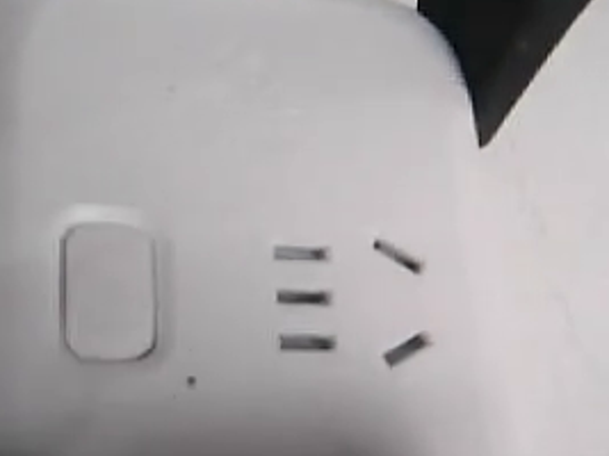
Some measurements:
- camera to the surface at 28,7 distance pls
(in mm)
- Depth: 155 millimetres.
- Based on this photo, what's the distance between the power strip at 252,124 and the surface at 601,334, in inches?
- It's about 3 inches.
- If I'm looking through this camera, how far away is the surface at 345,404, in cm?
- 15 centimetres or so.
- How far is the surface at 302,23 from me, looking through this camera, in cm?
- Roughly 17 centimetres.
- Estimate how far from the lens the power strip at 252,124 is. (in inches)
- Maybe 6 inches.
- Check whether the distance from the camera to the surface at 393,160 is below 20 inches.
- Yes.
